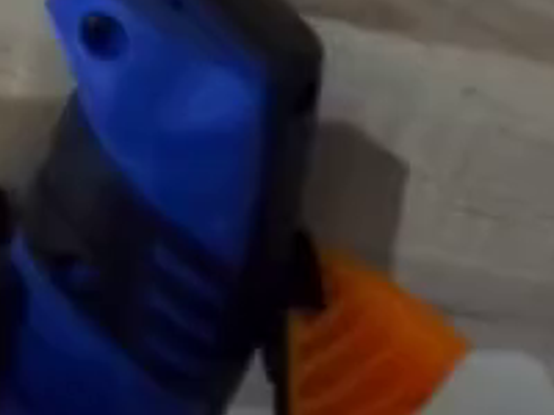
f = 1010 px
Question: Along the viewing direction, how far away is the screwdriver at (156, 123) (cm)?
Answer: Approx. 13.1 centimeters.

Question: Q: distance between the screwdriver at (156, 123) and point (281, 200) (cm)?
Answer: Approx. 2.2 centimeters.

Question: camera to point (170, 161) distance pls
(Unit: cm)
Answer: Approx. 13.3 centimeters.

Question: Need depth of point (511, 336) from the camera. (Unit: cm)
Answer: Approx. 22.3 centimeters.

